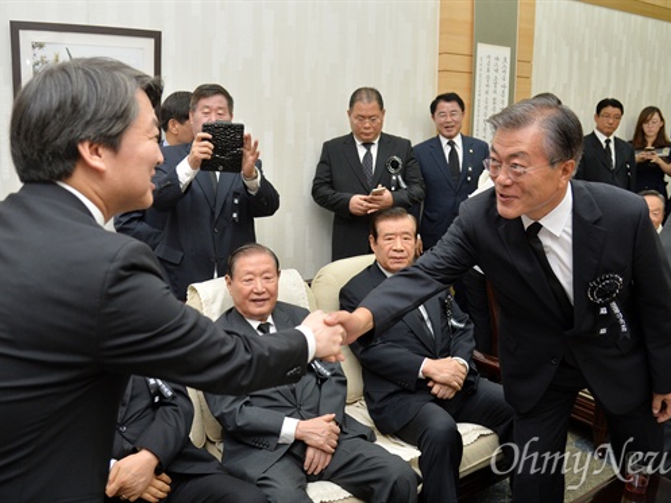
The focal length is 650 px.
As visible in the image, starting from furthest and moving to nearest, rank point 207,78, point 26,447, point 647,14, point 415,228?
1. point 647,14
2. point 207,78
3. point 415,228
4. point 26,447

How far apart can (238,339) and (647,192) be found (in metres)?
3.18

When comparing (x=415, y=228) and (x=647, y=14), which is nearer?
(x=415, y=228)

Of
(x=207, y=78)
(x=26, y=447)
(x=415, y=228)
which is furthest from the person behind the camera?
(x=207, y=78)

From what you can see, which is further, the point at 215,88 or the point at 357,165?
the point at 357,165

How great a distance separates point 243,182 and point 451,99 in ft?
6.29

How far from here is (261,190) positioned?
291 cm

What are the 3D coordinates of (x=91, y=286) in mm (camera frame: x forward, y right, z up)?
(1031, -390, -56)

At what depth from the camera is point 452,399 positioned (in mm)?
2659

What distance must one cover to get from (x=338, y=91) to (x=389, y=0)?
2.42ft

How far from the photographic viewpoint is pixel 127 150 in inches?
46.6

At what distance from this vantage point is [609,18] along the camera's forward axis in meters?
6.23

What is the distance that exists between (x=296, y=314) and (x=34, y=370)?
5.22ft

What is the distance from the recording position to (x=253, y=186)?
2902 millimetres

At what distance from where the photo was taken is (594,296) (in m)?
1.78

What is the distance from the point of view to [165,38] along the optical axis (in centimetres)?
346

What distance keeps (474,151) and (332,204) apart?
1.09 metres

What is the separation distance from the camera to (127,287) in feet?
3.48

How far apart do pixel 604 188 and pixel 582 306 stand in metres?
0.36

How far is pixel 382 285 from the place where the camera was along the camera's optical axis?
204 centimetres

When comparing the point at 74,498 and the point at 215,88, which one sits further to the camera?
the point at 215,88

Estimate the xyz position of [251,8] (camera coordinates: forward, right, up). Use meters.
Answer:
(3.73, -0.48, 1.39)

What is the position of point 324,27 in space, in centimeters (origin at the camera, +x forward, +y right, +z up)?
(406, -7, 139)
